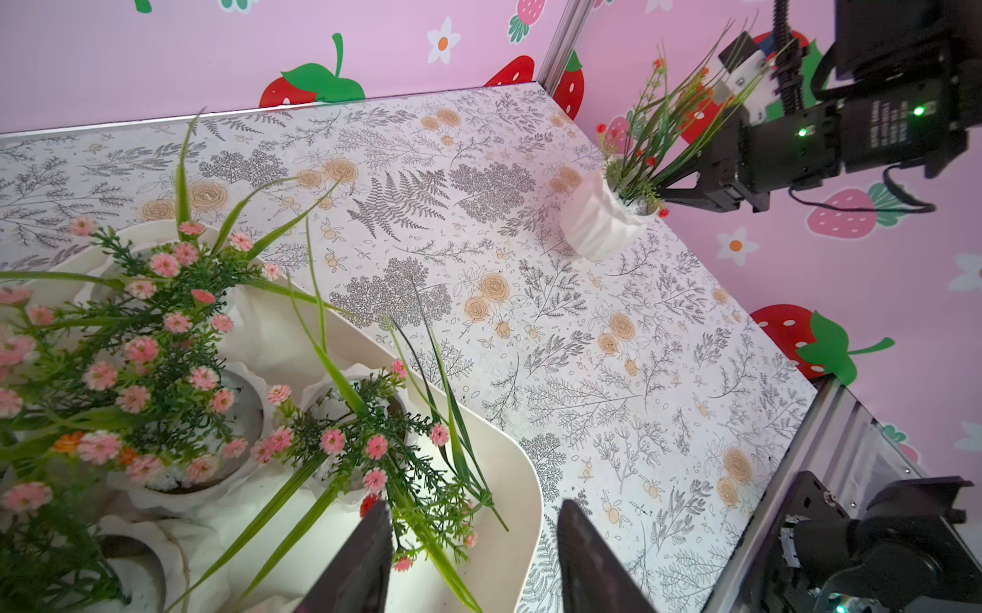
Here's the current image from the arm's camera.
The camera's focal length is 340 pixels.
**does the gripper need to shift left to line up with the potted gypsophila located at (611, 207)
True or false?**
false

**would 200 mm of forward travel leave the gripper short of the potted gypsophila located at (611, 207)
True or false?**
true

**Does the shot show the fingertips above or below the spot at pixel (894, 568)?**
above

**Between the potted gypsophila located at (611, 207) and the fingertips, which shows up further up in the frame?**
the potted gypsophila located at (611, 207)

